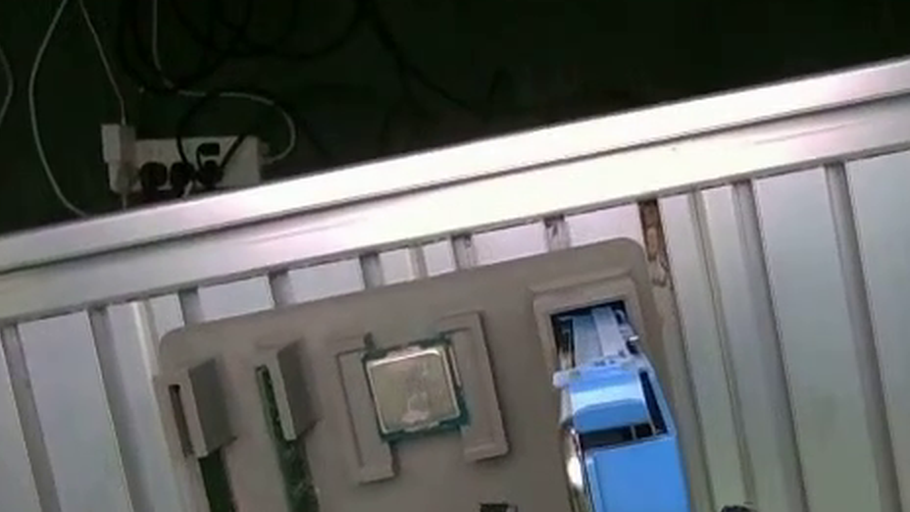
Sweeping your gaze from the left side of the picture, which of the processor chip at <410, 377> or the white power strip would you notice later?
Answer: the processor chip
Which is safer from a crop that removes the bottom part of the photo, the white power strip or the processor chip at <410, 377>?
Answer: the white power strip
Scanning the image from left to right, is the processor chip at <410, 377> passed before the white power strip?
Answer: no
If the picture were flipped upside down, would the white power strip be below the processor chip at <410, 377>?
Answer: yes
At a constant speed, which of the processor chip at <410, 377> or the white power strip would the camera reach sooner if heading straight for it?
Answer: the processor chip
